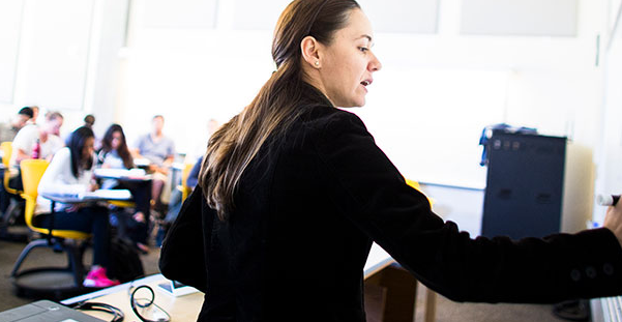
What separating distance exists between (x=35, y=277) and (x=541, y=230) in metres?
4.28

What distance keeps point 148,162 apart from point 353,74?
19.3 feet

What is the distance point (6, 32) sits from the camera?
853 cm

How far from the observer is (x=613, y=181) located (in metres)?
2.45

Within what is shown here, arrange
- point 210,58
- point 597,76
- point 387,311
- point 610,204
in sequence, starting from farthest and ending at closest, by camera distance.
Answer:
point 210,58, point 597,76, point 387,311, point 610,204

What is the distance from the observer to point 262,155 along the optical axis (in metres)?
0.80

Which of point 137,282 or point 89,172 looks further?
point 89,172

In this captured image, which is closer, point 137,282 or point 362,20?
point 362,20

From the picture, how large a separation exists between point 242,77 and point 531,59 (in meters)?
3.46

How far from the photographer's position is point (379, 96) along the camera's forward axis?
6320mm

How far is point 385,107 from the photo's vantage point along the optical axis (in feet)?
20.6

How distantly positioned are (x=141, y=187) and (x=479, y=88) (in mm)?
3678

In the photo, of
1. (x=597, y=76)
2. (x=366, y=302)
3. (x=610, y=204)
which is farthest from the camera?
(x=597, y=76)

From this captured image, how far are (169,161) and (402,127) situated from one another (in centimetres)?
290

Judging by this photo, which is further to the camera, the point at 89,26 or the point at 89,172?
the point at 89,26

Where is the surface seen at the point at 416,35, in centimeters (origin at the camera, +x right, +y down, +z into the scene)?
(121, -144, 625)

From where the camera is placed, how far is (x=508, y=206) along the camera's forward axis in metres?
5.05

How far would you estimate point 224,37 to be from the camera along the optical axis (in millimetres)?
7197

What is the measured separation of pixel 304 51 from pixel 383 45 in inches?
222

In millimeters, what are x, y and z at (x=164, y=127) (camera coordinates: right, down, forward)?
(-2042, -461, 7472)

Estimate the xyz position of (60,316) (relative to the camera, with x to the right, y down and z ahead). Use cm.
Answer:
(-57, 35, 122)

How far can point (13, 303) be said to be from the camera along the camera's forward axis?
345 cm

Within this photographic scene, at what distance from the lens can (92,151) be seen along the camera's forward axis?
162 inches
